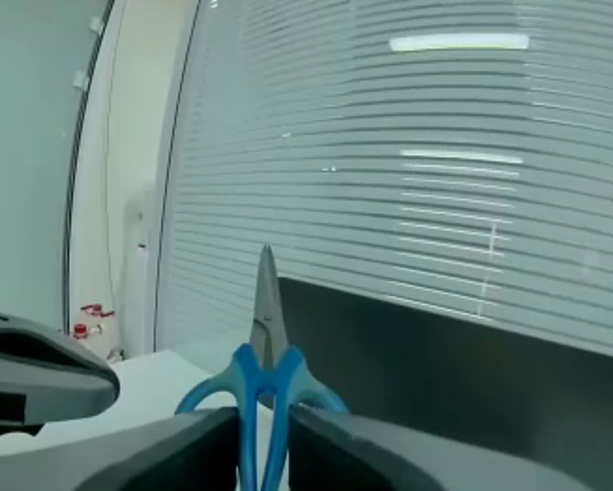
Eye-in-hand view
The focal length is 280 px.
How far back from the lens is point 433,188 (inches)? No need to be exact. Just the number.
15

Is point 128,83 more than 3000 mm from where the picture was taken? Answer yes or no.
No

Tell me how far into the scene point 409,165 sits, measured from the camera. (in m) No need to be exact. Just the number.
0.40

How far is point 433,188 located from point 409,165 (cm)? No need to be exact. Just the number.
5

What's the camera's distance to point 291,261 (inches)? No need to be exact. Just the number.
19

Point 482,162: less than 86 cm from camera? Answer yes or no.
Yes

